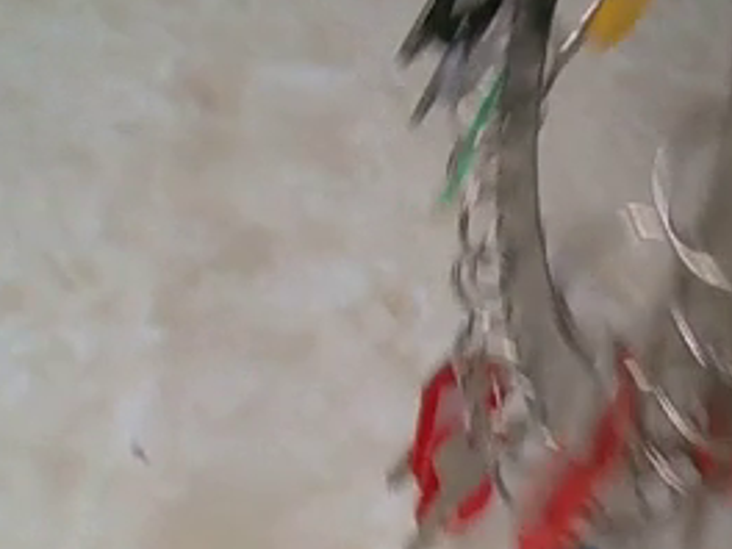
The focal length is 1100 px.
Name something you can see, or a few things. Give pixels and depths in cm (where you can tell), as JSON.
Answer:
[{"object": "beige marbled tabletop", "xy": [15, 286], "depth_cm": 36.4}, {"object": "keyring", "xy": [536, 259]}]

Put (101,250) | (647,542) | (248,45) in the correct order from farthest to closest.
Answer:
(248,45) → (101,250) → (647,542)

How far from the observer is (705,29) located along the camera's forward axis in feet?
1.990

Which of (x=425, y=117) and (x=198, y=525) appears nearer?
(x=198, y=525)

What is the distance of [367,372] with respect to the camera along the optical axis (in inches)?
14.87

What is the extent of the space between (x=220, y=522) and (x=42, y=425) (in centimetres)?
5.8

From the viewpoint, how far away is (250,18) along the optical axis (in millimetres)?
491

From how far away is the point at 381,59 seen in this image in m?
0.499

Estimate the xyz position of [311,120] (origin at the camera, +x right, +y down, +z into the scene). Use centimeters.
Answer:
(-2.0, -6.0, 45.6)

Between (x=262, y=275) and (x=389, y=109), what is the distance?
117 mm

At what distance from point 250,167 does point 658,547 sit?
0.674ft

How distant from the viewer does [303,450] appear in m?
0.349

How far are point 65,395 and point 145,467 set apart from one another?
33 mm

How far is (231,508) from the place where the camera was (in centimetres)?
32.9

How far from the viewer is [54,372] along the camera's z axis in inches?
13.62

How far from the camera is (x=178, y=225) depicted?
39.9cm

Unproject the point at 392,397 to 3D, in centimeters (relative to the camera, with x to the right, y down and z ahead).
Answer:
(0.9, 4.2, 37.2)

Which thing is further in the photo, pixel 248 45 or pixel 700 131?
pixel 700 131
